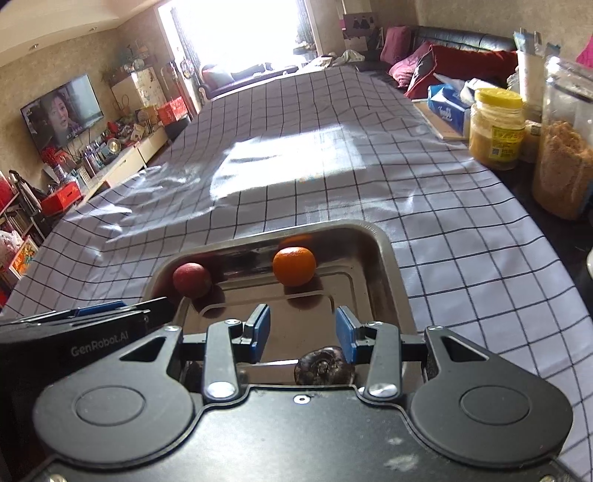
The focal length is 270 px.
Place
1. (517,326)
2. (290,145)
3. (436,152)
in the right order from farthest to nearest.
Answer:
(290,145)
(436,152)
(517,326)

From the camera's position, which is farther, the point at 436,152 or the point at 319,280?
the point at 436,152

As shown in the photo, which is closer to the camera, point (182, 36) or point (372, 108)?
point (372, 108)

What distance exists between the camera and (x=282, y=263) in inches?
9.82

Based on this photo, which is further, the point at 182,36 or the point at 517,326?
the point at 182,36

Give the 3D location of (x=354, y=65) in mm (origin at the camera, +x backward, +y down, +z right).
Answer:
(-2802, -2132, 612)

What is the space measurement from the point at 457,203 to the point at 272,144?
13.73 inches

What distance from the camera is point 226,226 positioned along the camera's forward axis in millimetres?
363

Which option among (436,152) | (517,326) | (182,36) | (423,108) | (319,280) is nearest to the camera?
(517,326)

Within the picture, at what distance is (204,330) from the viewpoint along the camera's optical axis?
0.254 m

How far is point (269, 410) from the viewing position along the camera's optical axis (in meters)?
0.050

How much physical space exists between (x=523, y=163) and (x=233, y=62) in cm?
462.6

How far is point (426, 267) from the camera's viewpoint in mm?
246

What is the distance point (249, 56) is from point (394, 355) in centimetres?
475.7

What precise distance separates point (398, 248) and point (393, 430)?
24.4 cm

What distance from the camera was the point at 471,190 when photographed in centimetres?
30.6

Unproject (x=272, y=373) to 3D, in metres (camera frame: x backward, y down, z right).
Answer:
(-0.209, 0.108, -0.026)

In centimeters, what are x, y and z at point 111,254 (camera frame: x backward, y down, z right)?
(-39.5, 2.1, -33.2)

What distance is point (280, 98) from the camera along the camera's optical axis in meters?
0.640

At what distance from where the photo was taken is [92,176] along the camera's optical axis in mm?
2439

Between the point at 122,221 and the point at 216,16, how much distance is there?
4.491 metres

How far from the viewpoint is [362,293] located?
24.2 cm

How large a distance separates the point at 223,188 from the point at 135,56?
14.823ft
